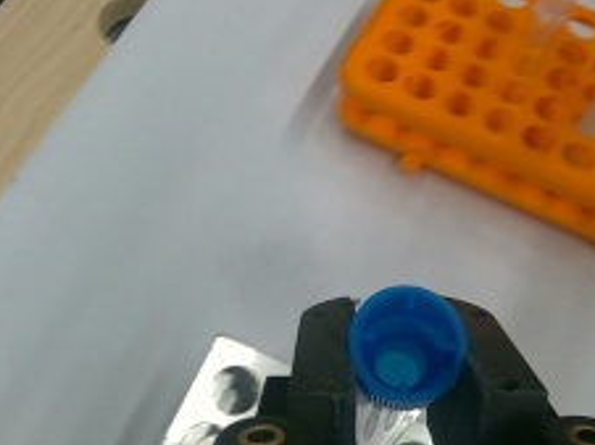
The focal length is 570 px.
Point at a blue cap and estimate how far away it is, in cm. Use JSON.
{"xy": [406, 338], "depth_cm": 9.6}
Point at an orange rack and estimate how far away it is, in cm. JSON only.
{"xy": [472, 117], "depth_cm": 29.6}
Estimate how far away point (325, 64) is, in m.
0.360
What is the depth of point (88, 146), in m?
0.325
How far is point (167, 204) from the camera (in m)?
0.317
